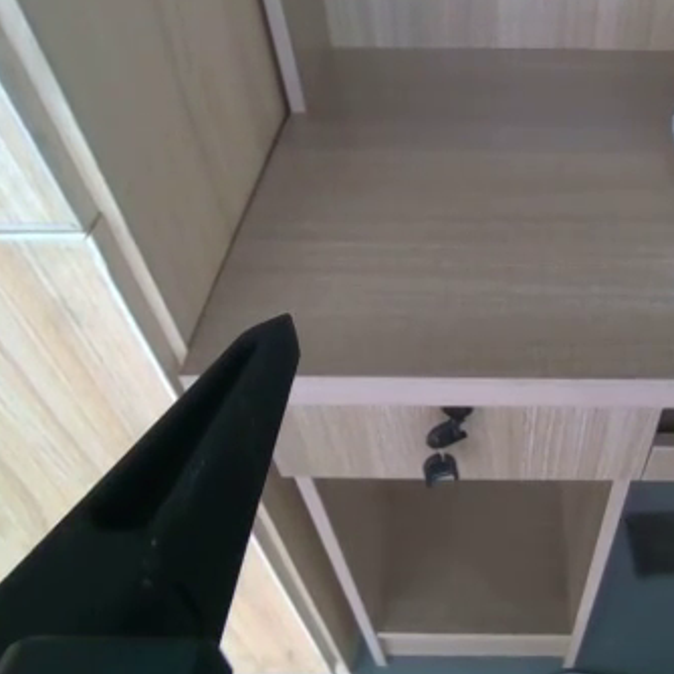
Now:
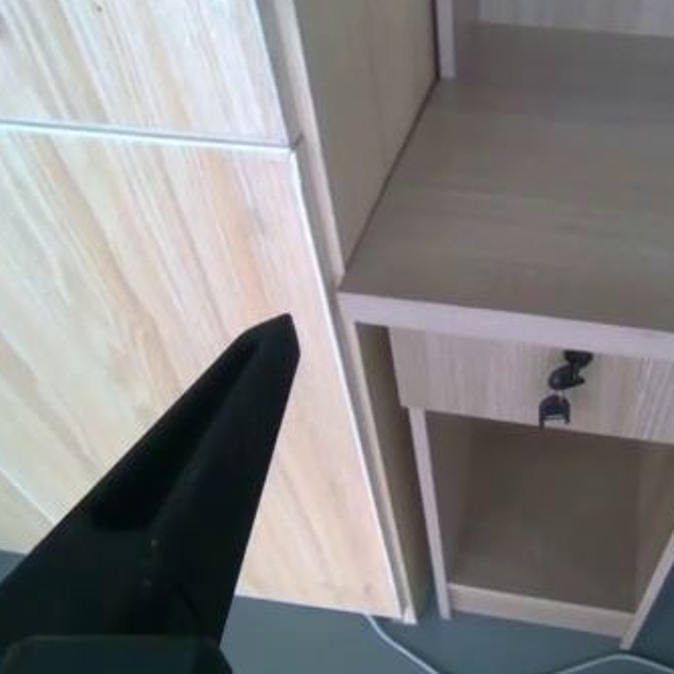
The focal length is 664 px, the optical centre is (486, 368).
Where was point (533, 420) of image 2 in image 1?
[422, 477]
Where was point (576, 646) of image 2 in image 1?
out of view
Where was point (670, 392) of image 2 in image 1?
[561, 432]
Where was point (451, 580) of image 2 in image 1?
[379, 630]
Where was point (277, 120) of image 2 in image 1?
[60, 204]
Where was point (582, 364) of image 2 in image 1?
[461, 418]
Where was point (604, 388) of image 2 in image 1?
[491, 436]
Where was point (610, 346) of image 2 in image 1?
[488, 398]
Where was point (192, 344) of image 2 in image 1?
[28, 444]
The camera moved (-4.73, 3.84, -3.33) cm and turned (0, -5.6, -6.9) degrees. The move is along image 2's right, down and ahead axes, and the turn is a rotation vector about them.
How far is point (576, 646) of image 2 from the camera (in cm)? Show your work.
Match in image 1: out of view, so can't triangulate
Estimated depth: about 101.8 cm
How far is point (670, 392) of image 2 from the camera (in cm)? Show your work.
Match in image 1: (561, 432)
Lens distortion: small
Corrected for the turn = (561, 432) rotated by (0, 5.6, 6.9) degrees = (619, 446)
Parallax in y = 446 - 392 = 54 px
Pixels from centre = 446 - 368 = 78 px
Depth = (focal length * move down - pixels from centre * move ahead) / parallax = (664 * 3.84 - 78 * (-3.33)) / 54 = (2549.76 - (-259.74)) / 54 = 2809.5 / 54 = 52.0 cm
